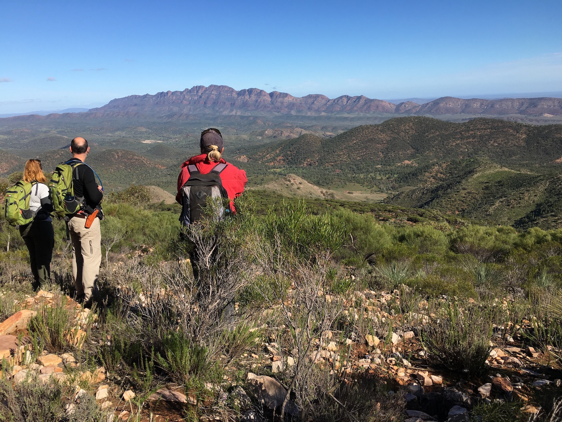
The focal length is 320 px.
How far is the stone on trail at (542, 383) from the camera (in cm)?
202.9
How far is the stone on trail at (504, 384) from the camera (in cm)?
202.5
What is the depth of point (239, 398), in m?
1.81
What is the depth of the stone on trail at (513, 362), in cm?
247.9
